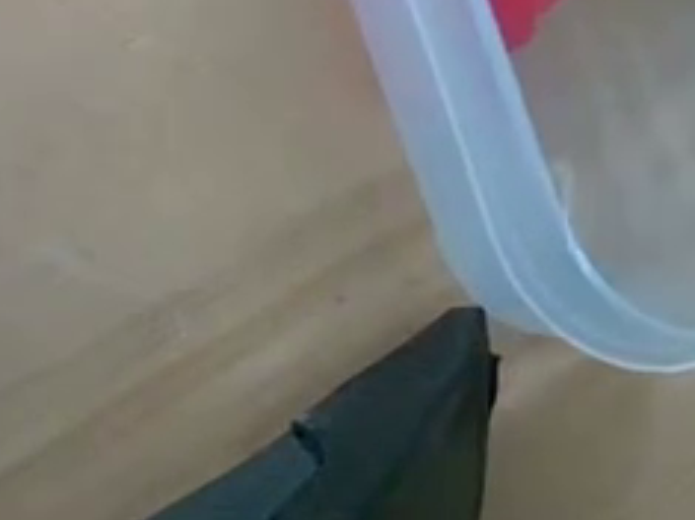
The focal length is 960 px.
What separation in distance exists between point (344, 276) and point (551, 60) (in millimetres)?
39

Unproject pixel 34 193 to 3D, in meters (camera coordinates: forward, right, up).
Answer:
(0.115, -0.033, 0.008)

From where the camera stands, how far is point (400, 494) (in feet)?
0.230

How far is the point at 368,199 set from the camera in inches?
4.71

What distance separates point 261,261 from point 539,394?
0.037m

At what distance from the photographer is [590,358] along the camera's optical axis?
0.120m

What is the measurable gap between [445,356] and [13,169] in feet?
0.176

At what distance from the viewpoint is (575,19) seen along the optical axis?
0.125 m

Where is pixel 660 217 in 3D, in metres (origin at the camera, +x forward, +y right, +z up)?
(0.125, 0.042, 0.006)

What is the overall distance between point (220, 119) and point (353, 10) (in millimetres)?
21

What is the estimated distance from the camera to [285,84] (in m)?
0.120

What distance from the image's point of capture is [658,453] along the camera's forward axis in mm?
121

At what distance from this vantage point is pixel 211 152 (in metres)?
0.118

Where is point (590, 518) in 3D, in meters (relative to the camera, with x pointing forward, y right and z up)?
(0.119, 0.030, -0.032)

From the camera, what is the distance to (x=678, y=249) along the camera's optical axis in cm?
12.5

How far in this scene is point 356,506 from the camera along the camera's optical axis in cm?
6.5

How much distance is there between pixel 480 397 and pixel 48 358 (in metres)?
0.047
